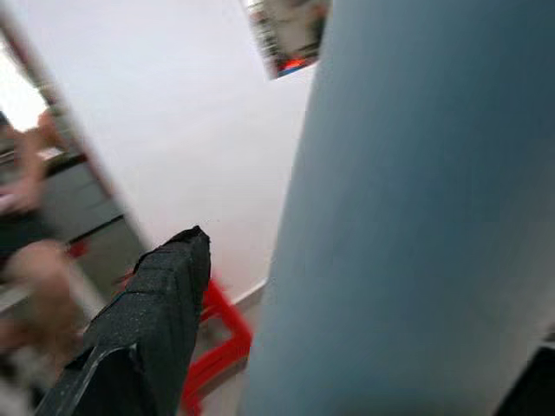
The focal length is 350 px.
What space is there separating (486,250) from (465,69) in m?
0.018

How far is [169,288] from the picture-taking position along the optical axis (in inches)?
2.80

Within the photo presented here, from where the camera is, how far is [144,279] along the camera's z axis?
7.4cm

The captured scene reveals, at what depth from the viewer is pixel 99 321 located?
66 millimetres

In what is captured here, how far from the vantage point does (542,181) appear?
32mm

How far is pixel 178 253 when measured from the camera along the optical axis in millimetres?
84

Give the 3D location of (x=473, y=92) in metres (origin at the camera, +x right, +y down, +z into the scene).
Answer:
(0.018, -0.010, 0.031)

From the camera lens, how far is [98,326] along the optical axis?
0.214ft

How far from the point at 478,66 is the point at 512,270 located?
22mm

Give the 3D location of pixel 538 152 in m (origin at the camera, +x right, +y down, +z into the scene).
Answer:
(0.023, -0.005, 0.031)

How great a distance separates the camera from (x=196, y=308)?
0.085m

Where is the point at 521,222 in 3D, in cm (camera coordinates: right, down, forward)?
(2.4, 0.2, 3.4)

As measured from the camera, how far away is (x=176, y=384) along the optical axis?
0.073 metres

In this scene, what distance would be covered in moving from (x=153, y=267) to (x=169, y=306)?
12mm

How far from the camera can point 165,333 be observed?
0.069 m
